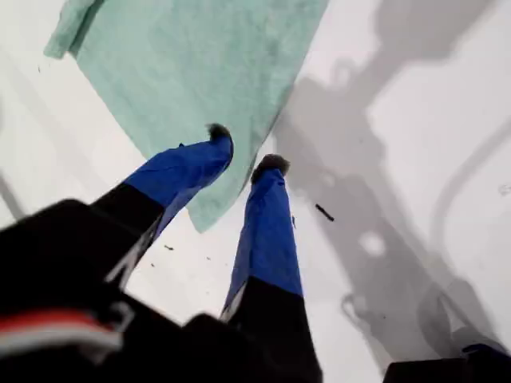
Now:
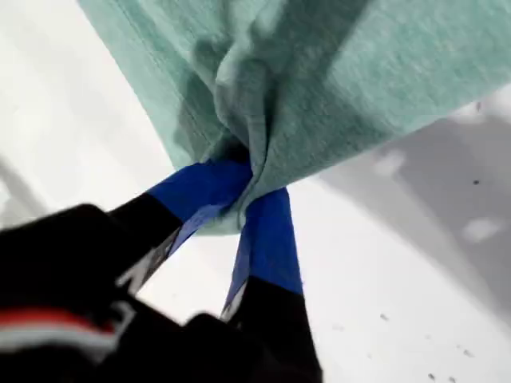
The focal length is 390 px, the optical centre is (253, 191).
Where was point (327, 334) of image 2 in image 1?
[204, 289]
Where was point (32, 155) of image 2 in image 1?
[49, 191]
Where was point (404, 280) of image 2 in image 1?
[231, 228]
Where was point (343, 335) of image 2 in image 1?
[212, 286]
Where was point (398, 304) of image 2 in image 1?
[231, 247]
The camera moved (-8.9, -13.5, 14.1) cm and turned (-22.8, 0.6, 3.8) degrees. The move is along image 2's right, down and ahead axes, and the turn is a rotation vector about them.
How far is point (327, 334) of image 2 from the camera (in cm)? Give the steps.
Same point in image 1: (204, 289)
Lens distortion: small
Without the rotation = (204, 289) rotated by (22.8, -0.6, -3.8) degrees = (202, 135)
Parallax in y = 135 - 334 = -199 px
Pixels from centre = 135 - 191 = -56 px
Depth = (focal length * move down - pixels from centre * move ahead) / parallax = (390 * (-13.5) - (-56) * 14.1) / (-199) = (-5265 - (-789.6)) / (-199) = -4475.4 / (-199) = 22.5 cm
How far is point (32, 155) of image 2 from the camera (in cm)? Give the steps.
Same point in image 1: (49, 191)
Lens distortion: small
Without the rotation = (49, 191) rotated by (22.8, -0.6, -3.8) degrees = (23, 42)
Parallax in y = 42 - 155 = -113 px
Pixels from centre = 42 - 191 = -149 px
Depth = (focal length * move down - pixels from centre * move ahead) / parallax = (390 * (-13.5) - (-149) * 14.1) / (-113) = (-5265 - (-2100.9)) / (-113) = -3164.1 / (-113) = 28.0 cm
